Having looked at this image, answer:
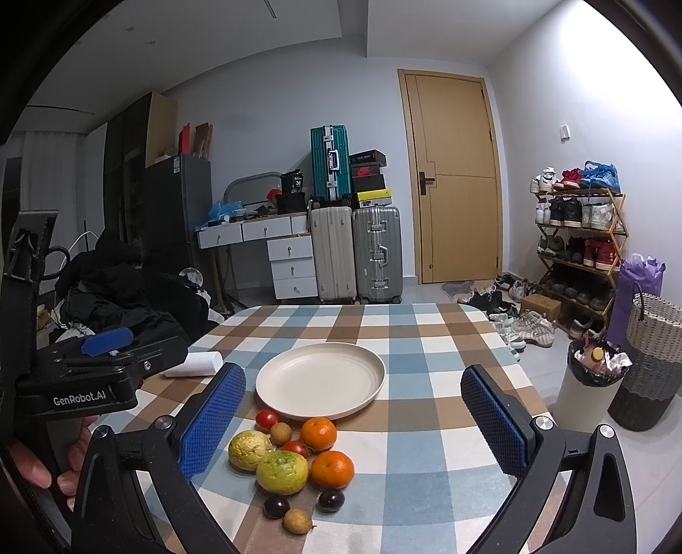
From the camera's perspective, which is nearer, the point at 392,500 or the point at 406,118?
the point at 392,500

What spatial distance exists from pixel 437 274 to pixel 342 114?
1.86 meters

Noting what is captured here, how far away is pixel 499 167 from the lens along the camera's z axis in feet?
7.16

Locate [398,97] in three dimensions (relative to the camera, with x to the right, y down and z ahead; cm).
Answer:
(45.0, -195.3, 202.1)

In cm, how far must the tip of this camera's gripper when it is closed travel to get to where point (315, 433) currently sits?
19.1

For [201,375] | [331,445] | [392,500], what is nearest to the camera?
[392,500]

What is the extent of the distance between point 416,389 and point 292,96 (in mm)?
2780

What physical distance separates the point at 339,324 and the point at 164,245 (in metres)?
2.17

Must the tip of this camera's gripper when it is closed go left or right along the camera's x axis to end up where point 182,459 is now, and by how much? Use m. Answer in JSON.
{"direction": "left", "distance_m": 0.052}

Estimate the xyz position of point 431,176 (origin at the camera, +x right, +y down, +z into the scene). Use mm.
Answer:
(755, -1132, 2252)

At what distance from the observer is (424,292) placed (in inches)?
91.66

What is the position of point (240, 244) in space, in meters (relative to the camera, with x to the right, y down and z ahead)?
(-1.103, -0.495, 2.379)

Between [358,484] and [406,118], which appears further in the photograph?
[406,118]

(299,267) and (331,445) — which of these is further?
(299,267)

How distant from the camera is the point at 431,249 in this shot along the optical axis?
2.46 m

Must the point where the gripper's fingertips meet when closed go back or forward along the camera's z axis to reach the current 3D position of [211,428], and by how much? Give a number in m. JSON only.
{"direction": "back", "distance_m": 0.055}

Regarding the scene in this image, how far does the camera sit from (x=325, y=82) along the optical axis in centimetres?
197.2

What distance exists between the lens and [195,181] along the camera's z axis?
1.96m

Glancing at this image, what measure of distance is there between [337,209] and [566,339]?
1.84 meters

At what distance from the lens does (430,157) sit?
2.20 metres

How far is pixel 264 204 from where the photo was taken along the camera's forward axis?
220.6 cm

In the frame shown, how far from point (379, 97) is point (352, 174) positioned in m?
0.99

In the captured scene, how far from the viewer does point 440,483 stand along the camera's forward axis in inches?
8.40

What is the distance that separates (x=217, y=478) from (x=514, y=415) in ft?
1.04

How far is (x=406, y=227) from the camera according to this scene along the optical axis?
7.880 ft

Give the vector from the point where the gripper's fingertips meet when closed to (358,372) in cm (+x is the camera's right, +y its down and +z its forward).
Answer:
(0.9, 9.6, 30.6)

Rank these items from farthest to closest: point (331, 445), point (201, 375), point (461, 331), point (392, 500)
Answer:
point (461, 331) > point (201, 375) > point (331, 445) > point (392, 500)
